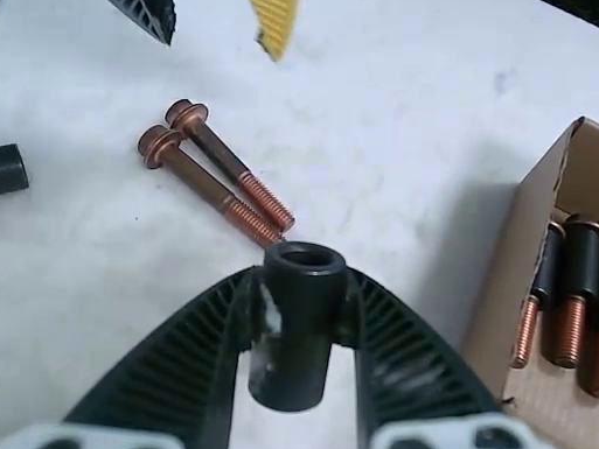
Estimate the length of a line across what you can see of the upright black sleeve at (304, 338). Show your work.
Real size: about 4.2 cm
Endpoints: (304, 241), (304, 411)
Size in the image = 411 - 241 = 170 px
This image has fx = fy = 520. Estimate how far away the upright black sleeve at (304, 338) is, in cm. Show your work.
Depth = focal length * real size / size in the image = 520 * 4.2 / 170 = 12.8 cm
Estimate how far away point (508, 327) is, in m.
0.173
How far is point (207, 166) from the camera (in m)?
0.233
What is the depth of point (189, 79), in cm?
26.5
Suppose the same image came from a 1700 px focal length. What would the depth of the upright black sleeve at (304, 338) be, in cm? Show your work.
Depth = focal length * real size / size in the image = 1700 * 4.2 / 170 = 42.0 cm
